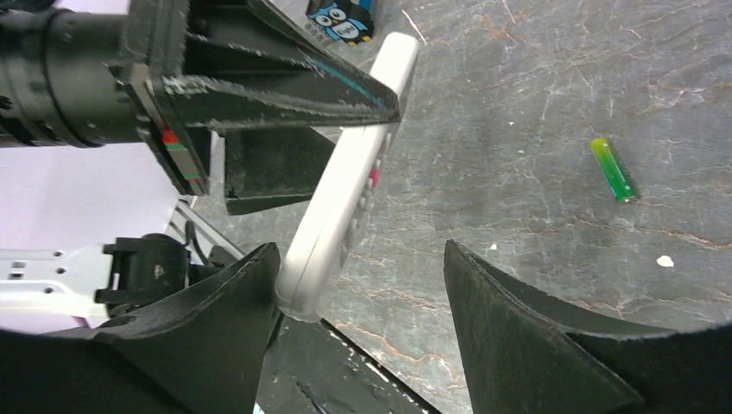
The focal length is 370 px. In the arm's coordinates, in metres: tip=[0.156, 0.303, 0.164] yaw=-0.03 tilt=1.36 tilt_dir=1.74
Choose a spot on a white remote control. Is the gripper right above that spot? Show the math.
White remote control: pixel (334, 224)
Going straight down, the gripper lands at: (360, 251)
Offset right in the image ≈ 0.006 m, after correcting for the viewing angle (in raw pixels, the point is left of the landing spot)
Offset up in the image ≈ 0.004 m
Image right, in the arm's axes = (cos(yaw), sin(yaw)) = (cos(-0.03), sin(-0.03)) = (1.000, -0.030)
Image up, in the arm's axes = (-sin(yaw), cos(yaw)) = (0.030, 1.000)
Move = offset right * image right + offset up * image up = 0.006 * (1.000, -0.030) + 0.004 * (0.030, 1.000) = (0.006, 0.004) m
Target = tip + move = (0.156, 0.303) + (0.006, 0.004) = (0.162, 0.307) m
Distance to move = sqrt(0.006^2 + 0.004^2) = 0.007 m
Lined up (within 0.02 m)? 0.007 < 0.02, so yes
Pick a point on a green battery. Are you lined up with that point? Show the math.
Green battery: pixel (621, 185)
Going straight down, the gripper lands at: (360, 251)
Offset right in the image ≈ 0.078 m
Offset up in the image ≈ 0.054 m
Image right, in the arm's axes = (cos(yaw), sin(yaw)) = (cos(-0.03), sin(-0.03)) = (1.000, -0.030)
Image up, in the arm's axes = (-sin(yaw), cos(yaw)) = (0.030, 1.000)
Move = offset right * image right + offset up * image up = 0.078 * (1.000, -0.030) + 0.054 * (0.030, 1.000) = (0.080, 0.052) m
Target = tip + move = (0.156, 0.303) + (0.080, 0.052) = (0.236, 0.355) m
Distance to move = sqrt(0.080^2 + 0.052^2) = 0.095 m
Lined up (within 0.02 m)? 0.095 >= 0.02, so no
